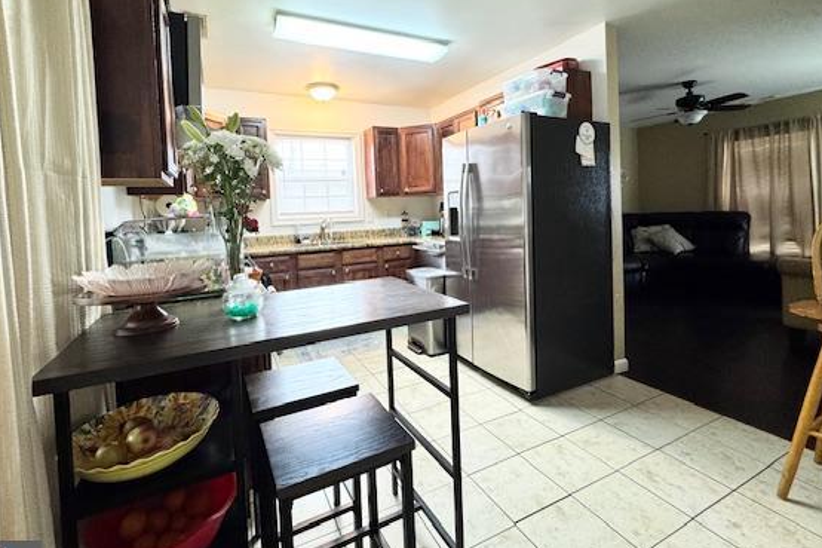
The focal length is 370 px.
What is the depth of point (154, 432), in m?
0.949
